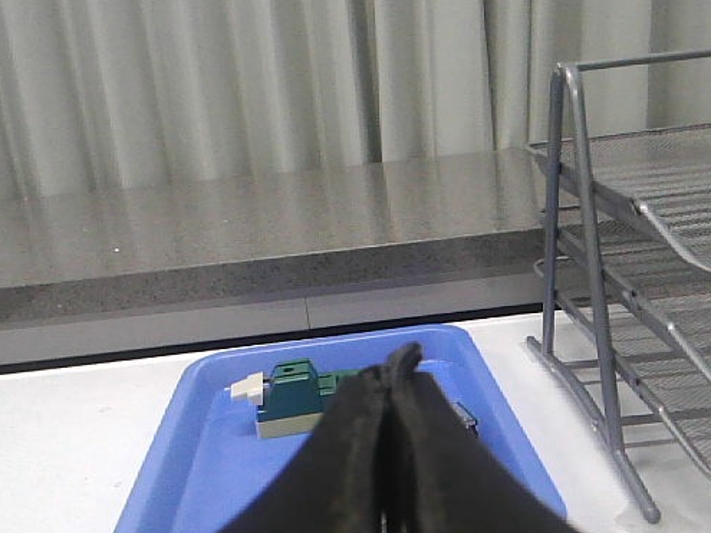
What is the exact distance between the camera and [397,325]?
778 mm

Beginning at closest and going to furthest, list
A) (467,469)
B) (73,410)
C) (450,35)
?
(467,469)
(73,410)
(450,35)

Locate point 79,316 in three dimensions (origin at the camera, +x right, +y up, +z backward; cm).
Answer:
(-29.1, -5.3, -76.3)

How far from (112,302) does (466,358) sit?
38.3 centimetres

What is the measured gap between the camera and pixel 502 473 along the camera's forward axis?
0.082 m

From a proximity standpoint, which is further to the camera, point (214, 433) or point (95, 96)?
point (95, 96)

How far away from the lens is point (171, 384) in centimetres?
69.7

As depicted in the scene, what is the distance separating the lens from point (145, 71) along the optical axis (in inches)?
50.87

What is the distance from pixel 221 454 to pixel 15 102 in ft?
3.229

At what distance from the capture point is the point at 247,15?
1.241 meters

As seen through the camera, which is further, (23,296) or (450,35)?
(450,35)

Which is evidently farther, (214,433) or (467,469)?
(214,433)

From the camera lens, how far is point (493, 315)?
2.541 feet

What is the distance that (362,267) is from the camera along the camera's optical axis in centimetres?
74.8

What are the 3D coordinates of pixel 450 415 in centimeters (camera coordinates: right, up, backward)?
(1.3, -2.1, -9.8)

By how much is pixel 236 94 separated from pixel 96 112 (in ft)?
0.841

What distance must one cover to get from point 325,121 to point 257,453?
86.3 cm

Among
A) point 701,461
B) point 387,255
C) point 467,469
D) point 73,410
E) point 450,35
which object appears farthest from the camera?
point 450,35

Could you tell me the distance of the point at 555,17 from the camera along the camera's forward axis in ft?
4.035

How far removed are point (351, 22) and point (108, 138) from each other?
49.4cm

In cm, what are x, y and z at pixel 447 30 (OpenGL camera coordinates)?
(16.2, 41.4, -123.2)

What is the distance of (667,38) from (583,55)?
0.524ft

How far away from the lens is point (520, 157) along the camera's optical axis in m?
1.181
